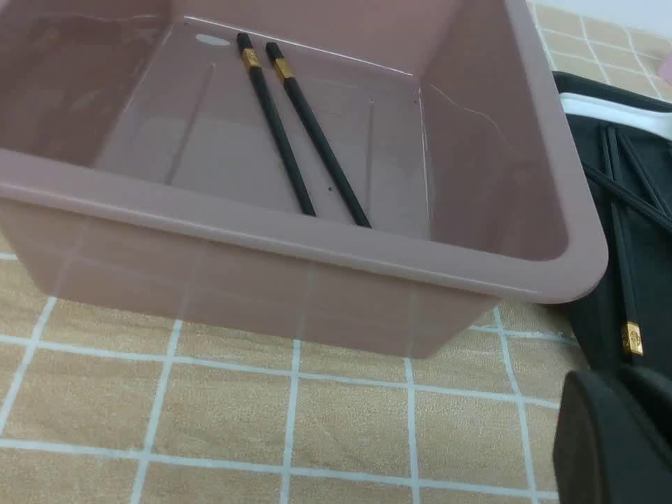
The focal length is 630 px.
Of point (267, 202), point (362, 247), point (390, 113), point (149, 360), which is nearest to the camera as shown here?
point (362, 247)

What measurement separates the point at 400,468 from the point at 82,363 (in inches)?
4.76

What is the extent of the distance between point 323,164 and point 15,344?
0.576 feet

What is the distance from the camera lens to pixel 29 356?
0.751ft

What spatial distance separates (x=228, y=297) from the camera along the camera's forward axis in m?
0.227

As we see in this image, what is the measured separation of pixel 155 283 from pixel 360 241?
0.084m

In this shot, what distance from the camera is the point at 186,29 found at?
40.6 cm

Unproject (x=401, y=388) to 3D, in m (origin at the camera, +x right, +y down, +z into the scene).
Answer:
(0.026, 0.055, 0.253)

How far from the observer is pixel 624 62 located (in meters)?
0.538

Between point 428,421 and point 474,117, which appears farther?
point 474,117

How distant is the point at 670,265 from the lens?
340 mm

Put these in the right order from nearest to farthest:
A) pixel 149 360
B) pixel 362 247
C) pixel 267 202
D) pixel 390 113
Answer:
pixel 362 247 → pixel 149 360 → pixel 267 202 → pixel 390 113

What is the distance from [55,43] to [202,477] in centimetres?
18.1

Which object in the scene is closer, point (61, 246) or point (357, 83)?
point (61, 246)

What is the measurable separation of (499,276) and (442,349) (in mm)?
96

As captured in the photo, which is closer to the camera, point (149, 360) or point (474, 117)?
point (149, 360)

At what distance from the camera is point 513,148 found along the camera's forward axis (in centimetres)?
26.7

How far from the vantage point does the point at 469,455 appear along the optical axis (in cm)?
24.0

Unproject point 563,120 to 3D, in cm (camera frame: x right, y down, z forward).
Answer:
(9.2, -5.4, 25.4)

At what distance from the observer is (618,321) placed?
0.299 m

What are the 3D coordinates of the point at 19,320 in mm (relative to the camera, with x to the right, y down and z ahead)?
(-115, 25, 238)

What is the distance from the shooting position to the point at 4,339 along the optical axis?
9.11 inches

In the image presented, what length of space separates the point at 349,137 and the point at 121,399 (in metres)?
0.203
